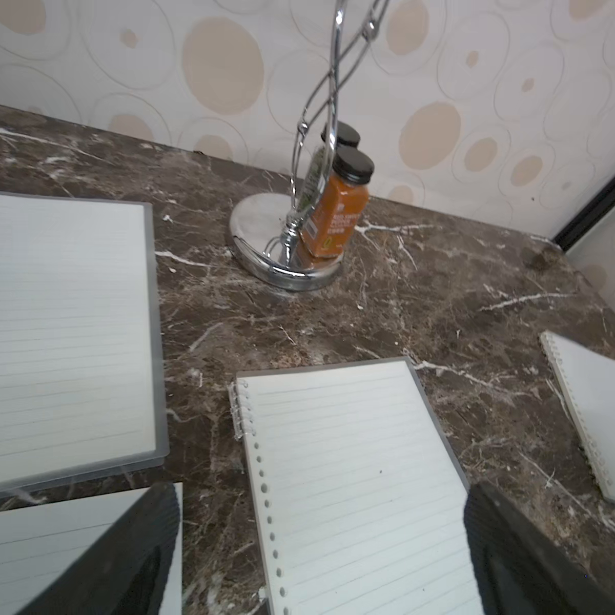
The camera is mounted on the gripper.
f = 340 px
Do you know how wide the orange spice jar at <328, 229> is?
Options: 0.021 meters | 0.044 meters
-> 0.044 meters
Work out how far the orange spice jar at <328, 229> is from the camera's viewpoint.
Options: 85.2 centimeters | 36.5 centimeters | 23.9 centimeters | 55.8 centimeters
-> 36.5 centimeters
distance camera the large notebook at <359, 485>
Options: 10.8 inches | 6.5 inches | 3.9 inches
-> 10.8 inches
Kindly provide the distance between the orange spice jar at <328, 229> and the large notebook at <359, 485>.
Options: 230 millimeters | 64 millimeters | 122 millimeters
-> 230 millimeters
